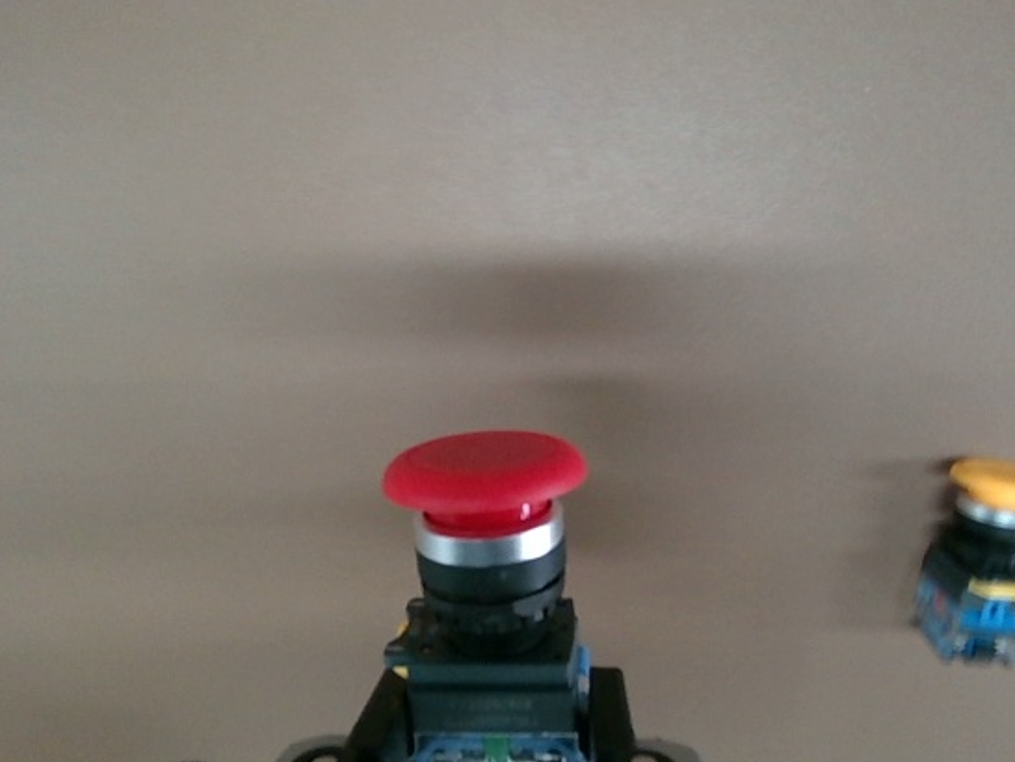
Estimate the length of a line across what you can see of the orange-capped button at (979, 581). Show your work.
Physical size ≈ 8.4 cm
Endpoints: (961, 660), (1007, 460)
Apparent size = sqrt((1007 - 961)^2 + (660 - 460)^2) = 205 px
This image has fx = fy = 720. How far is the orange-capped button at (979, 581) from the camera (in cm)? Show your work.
Distance from the camera = focal length * physical size / apparent size = 720 * 8.4 / 205 = 29.5 cm
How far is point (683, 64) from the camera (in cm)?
26.2
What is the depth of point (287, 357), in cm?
30.0
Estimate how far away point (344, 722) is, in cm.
35.3
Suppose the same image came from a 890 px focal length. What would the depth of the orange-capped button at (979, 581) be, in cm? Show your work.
Distance from the camera = focal length * physical size / apparent size = 890 * 8.4 / 205 = 36.5 cm
